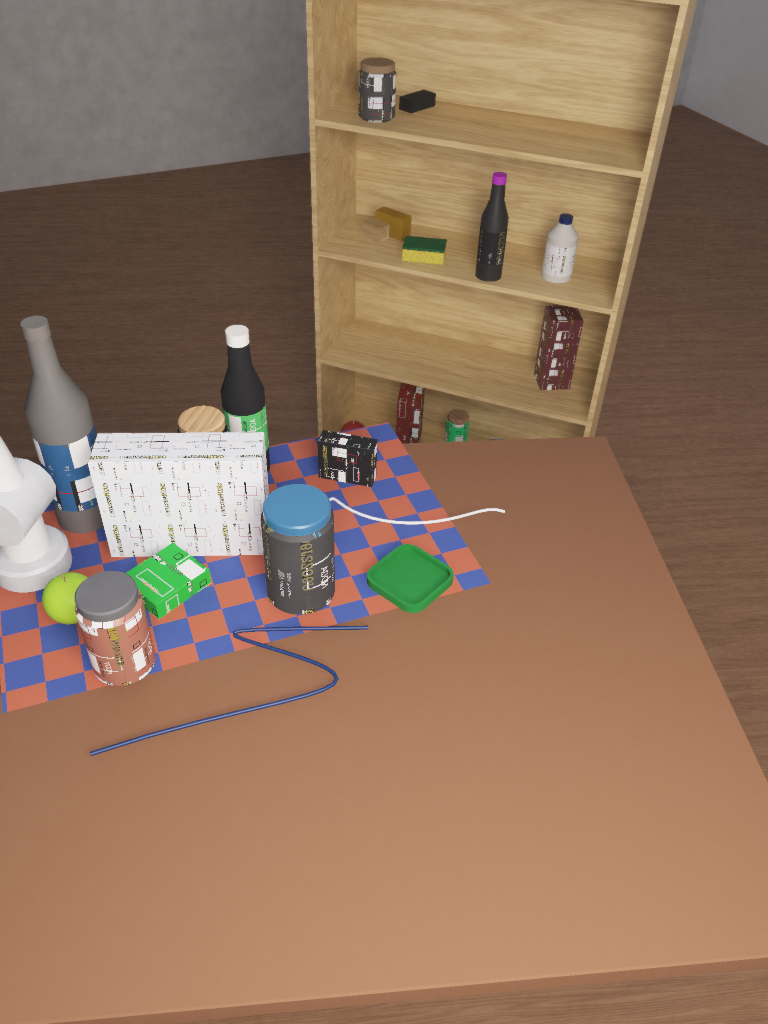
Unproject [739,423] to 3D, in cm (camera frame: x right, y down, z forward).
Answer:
(107.7, -26.8, 264.0)

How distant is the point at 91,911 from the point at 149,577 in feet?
1.32

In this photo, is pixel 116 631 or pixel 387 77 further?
pixel 387 77

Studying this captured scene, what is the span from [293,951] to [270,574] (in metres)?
0.42

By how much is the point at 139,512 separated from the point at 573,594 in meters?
0.56

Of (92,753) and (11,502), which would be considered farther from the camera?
(11,502)

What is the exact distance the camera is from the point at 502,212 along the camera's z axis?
1878 mm

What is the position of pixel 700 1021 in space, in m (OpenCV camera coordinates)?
(0.509, 0.819, 1.402)

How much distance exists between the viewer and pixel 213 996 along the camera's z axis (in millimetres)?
758

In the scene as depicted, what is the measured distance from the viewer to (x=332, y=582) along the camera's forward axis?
42.60 inches

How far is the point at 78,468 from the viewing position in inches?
43.90

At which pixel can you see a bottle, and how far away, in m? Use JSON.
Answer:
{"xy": [61, 431], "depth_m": 1.071}

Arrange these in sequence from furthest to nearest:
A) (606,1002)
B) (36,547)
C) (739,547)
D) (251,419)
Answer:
(739,547) → (606,1002) → (251,419) → (36,547)

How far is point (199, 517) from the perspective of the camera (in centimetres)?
111.2

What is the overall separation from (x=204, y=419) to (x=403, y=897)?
2.059 feet

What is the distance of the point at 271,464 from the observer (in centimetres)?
130.6

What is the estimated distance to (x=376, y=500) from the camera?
4.105 feet

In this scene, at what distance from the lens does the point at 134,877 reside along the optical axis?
32.84 inches
